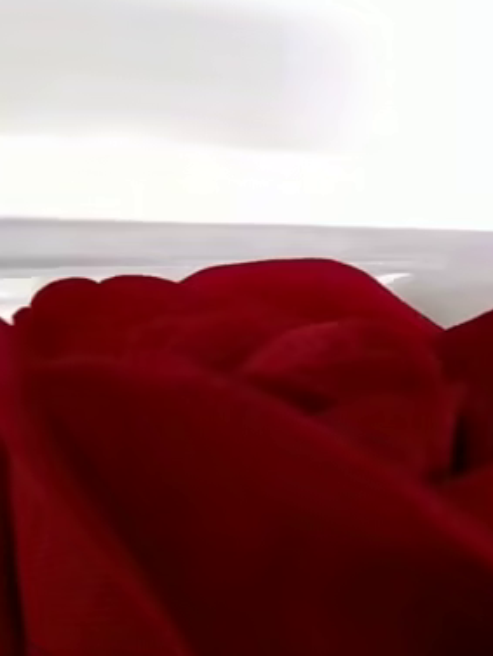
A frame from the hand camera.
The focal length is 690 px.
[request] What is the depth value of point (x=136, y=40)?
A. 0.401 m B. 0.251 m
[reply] B.
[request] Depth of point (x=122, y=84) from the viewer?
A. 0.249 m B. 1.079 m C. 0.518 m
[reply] A.
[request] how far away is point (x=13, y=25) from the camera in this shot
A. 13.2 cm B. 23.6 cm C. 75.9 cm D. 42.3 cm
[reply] B.
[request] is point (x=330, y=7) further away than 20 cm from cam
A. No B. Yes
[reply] B.
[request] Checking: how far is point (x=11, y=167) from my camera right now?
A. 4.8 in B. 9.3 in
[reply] A.
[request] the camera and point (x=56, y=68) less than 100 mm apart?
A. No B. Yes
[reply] A.
